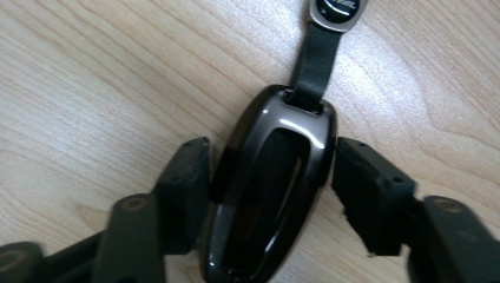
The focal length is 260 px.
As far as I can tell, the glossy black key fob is 9 cm from the camera.
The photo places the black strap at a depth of 9 cm.
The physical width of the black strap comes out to 1 cm.
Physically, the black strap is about 3 cm in length.
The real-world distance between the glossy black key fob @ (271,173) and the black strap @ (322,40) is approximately 5 cm.
